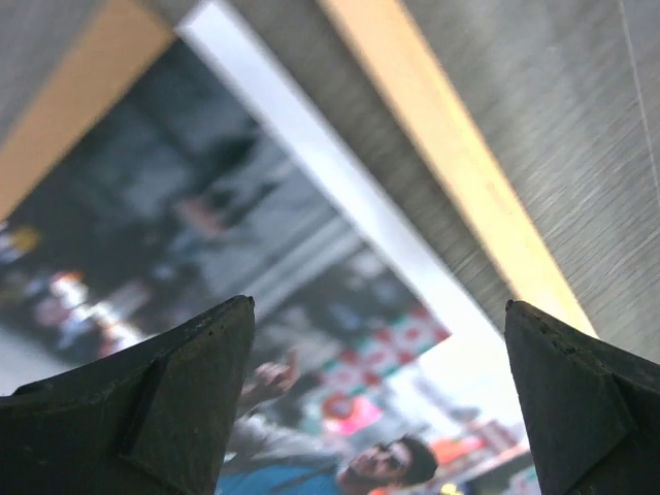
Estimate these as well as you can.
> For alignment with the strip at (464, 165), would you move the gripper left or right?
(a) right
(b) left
a
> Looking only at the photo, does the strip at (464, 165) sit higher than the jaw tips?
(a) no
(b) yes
b
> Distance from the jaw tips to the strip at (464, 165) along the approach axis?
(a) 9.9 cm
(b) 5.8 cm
b
